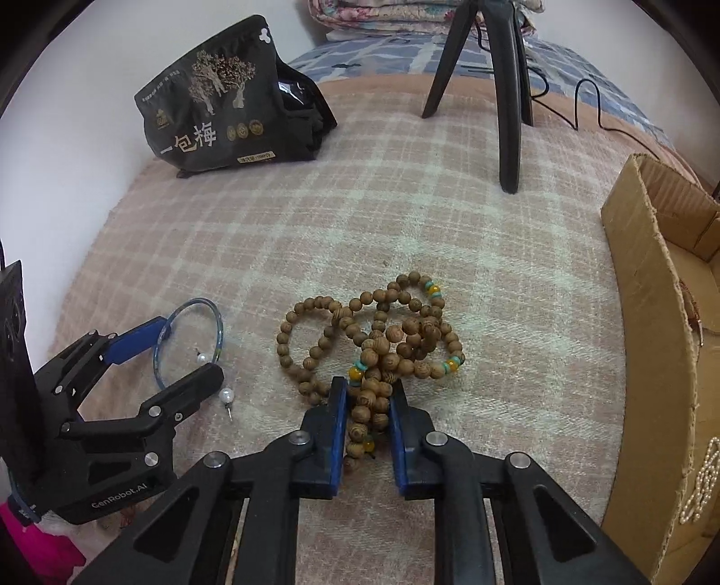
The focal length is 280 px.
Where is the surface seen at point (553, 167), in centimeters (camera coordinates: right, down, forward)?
(16.3, -12.4, 16.9)

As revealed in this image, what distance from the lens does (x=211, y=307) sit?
171 mm

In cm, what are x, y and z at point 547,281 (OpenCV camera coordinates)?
(10.6, -1.8, 13.2)

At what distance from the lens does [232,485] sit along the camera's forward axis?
0.201ft

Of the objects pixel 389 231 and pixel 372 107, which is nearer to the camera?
pixel 389 231

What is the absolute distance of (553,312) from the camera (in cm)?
12.4

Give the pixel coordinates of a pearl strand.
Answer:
(702, 482)

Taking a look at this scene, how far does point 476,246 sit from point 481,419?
97mm

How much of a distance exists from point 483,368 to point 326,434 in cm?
8.1

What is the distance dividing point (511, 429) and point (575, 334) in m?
0.063

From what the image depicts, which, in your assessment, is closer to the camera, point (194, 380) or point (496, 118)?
point (194, 380)

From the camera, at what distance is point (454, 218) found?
16.2 cm

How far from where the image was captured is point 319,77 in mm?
382

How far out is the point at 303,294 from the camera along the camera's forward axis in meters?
0.161

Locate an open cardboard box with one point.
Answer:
(653, 315)

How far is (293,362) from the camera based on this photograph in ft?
0.471

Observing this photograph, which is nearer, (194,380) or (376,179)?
(194,380)

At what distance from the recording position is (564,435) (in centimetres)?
9.8

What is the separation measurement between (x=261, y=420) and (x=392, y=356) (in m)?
0.080
